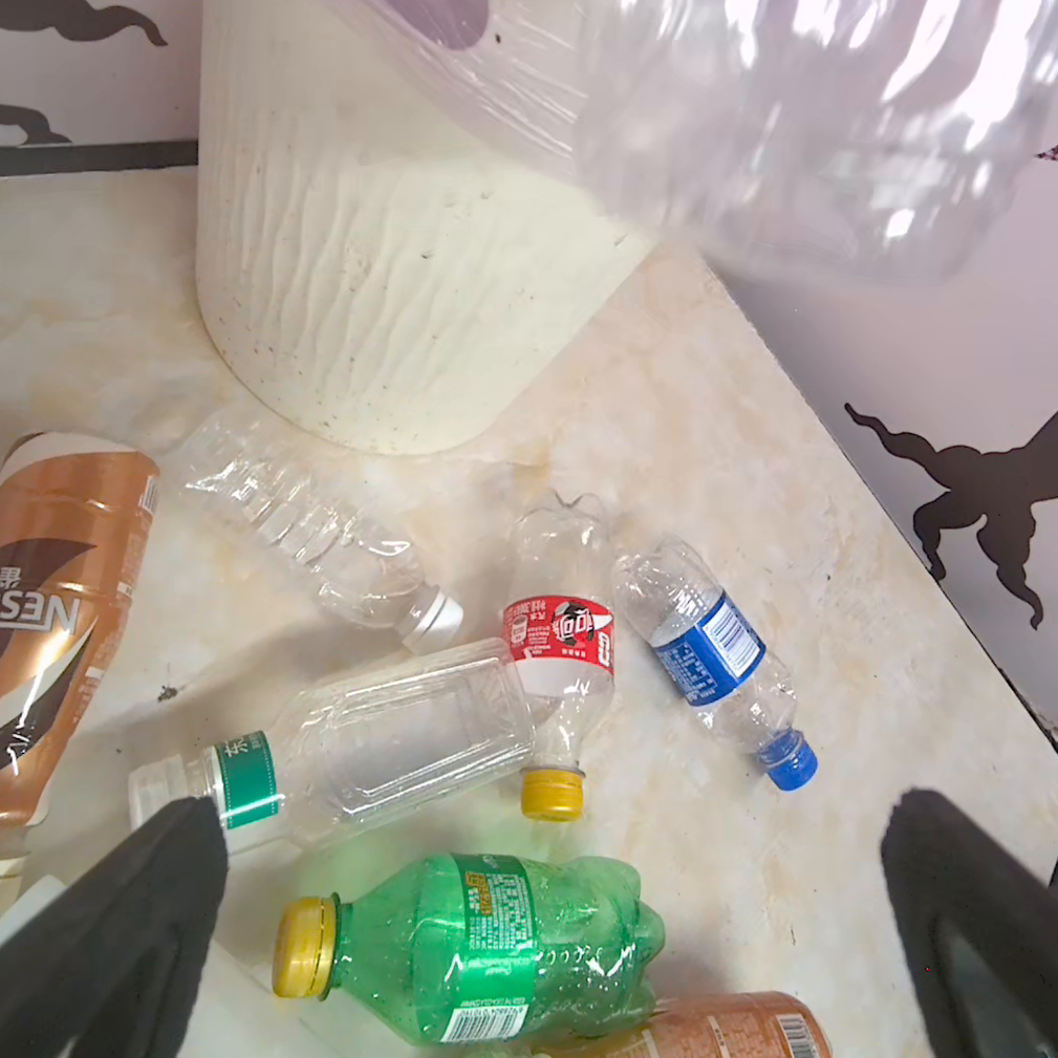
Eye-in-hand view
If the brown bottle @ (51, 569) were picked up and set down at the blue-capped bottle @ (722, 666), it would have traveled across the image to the right.
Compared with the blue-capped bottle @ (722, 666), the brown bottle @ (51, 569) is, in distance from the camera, closer.
